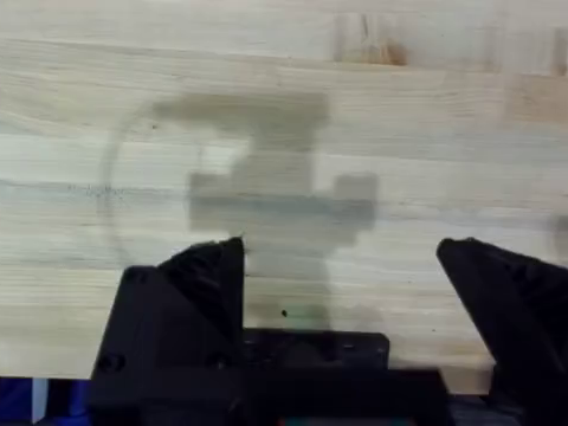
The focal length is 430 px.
The estimated depth of point (453, 85) from the camera is 45.6 centimetres.
The camera sees point (465, 162) at a depth of 47.2 centimetres.
The camera sees point (113, 218) at a depth of 44.1 centimetres.
distance from point (453, 85) to point (95, 310) is roughly 44.6 centimetres
The z-distance from the camera to point (295, 238) is 46.6 centimetres.
The distance between the lens and point (154, 81) is 42.2 centimetres.
In the real scene, point (307, 200) and point (295, 238) are separated by 4.3 centimetres, point to point.
Point (95, 310) sits 45.6 centimetres from the camera.
